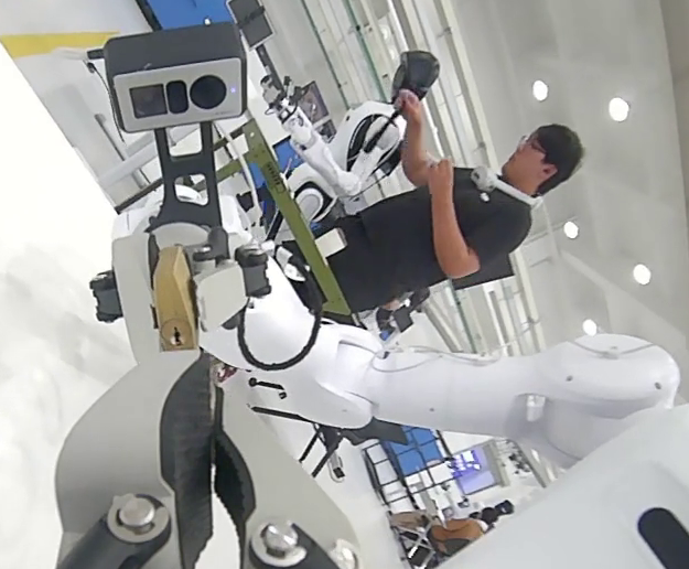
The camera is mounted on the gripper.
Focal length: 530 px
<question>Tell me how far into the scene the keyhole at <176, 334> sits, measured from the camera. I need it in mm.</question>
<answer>Roughly 185 millimeters from the viewpoint.</answer>
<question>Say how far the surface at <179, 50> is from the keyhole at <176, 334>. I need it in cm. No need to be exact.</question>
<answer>Estimated: 15 centimeters.</answer>
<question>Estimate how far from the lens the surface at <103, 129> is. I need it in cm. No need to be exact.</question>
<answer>It's 301 centimeters away.</answer>
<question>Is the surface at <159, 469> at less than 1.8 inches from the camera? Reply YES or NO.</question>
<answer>NO.</answer>
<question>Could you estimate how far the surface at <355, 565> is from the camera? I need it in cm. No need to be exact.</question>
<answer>It's roughly 8 centimeters from the lens.</answer>
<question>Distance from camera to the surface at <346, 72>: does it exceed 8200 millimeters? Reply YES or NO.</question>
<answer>NO.</answer>
